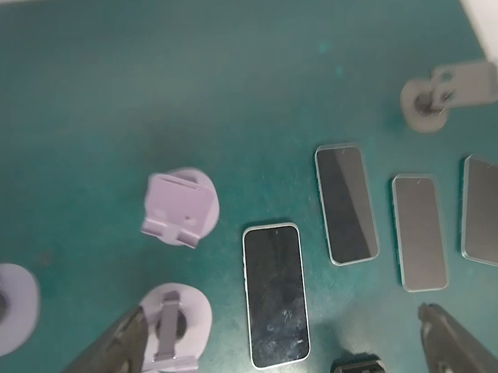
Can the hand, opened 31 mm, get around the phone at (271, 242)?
nope
